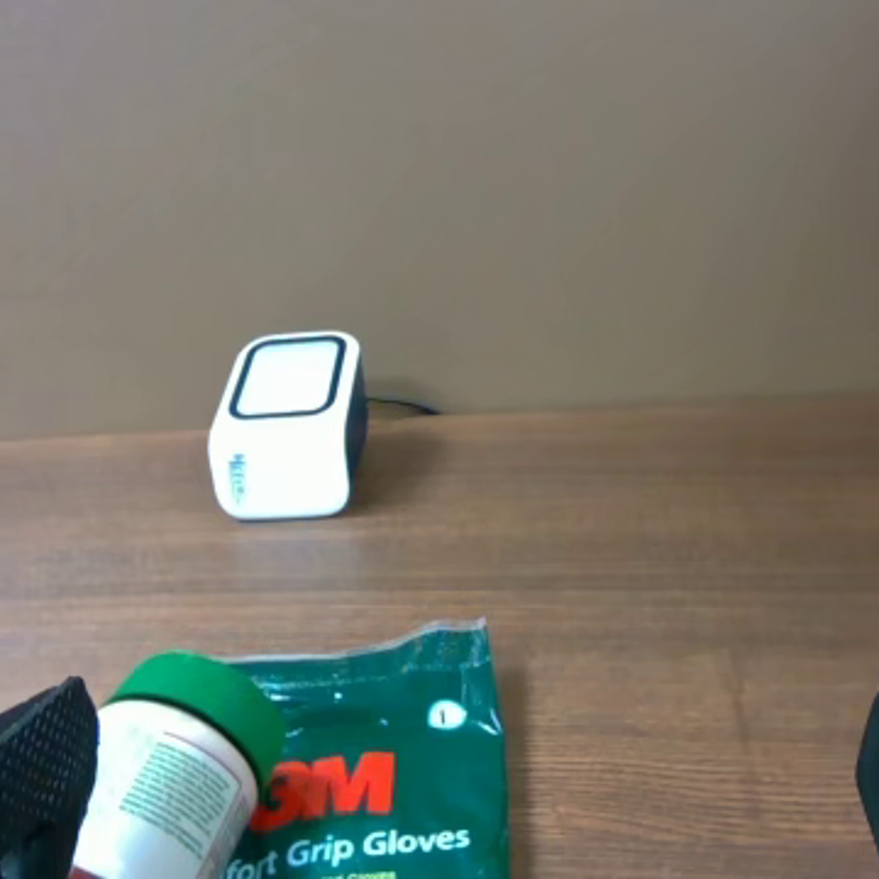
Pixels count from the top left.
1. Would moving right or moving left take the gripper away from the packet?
Right.
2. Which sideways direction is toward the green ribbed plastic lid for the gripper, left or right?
Left.
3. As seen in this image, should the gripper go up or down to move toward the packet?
Down.
